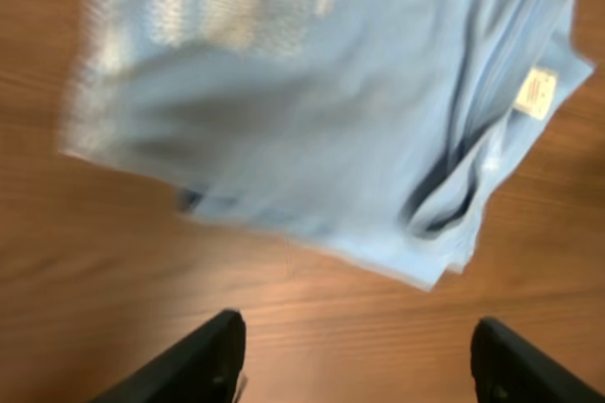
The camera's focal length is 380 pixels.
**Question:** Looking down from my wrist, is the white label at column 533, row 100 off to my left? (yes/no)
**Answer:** No.

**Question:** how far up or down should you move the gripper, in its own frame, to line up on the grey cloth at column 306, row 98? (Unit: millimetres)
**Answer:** 25 mm up.

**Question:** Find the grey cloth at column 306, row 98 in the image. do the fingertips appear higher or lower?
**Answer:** Lower.

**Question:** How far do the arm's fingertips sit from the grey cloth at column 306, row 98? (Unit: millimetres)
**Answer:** Roughly 159 mm.

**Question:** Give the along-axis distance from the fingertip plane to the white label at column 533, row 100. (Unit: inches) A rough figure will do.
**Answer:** Roughly 6 in.

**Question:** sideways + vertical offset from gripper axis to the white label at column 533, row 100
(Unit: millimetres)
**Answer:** 98 mm right, then 25 mm up.

